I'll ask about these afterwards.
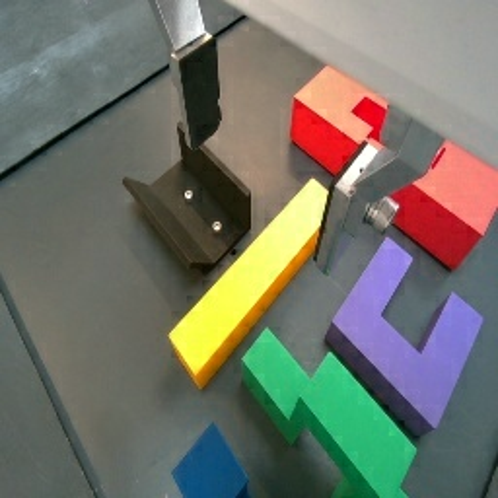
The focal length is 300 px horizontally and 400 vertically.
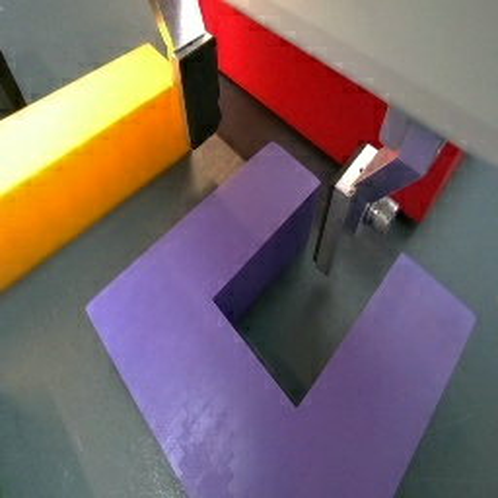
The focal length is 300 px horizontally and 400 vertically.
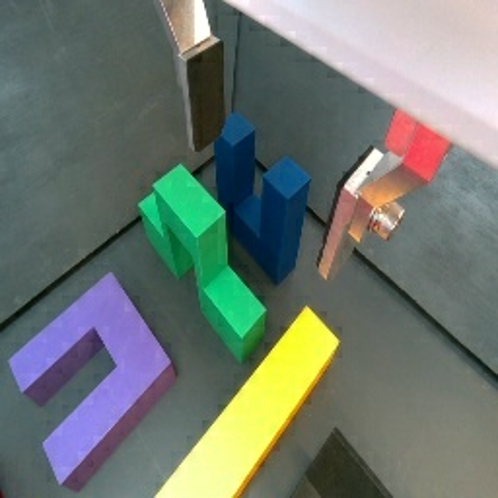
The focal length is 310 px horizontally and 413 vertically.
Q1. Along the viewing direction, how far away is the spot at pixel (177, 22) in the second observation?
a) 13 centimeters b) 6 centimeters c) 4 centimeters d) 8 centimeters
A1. a)

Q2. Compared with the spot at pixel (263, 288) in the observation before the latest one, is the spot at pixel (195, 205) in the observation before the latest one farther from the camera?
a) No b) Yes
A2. b)

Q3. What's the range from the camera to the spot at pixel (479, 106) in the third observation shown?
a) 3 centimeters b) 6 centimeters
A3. b)

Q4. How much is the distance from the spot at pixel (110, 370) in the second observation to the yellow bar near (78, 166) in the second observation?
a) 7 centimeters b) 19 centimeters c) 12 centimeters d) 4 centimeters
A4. a)

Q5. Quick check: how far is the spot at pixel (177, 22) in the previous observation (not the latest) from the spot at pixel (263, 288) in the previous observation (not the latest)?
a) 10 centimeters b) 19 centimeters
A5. a)

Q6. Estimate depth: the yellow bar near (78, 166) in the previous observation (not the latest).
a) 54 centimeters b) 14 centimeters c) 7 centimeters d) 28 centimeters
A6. b)

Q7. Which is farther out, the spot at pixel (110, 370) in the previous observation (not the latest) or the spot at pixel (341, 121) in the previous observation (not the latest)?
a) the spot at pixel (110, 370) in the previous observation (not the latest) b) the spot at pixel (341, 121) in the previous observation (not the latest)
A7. b)

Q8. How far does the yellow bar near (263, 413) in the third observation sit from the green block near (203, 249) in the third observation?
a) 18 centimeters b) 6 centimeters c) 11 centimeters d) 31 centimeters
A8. c)

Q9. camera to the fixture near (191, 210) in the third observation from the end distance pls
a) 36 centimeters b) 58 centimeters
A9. a)

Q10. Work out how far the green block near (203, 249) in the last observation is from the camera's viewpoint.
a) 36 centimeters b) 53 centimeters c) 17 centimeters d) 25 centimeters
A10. d)

